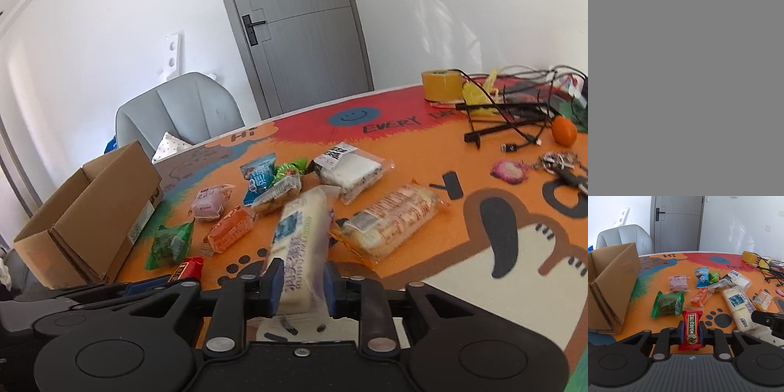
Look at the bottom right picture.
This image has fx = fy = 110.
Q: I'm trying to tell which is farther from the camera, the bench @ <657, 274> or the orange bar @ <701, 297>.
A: The bench.
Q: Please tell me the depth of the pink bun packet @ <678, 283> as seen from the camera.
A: 23.9cm.
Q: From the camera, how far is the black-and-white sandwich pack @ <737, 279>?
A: 27.3cm.
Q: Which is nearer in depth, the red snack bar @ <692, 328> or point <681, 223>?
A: The red snack bar @ <692, 328>.
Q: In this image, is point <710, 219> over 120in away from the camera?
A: Nope.
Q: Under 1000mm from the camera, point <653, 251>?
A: Nope.
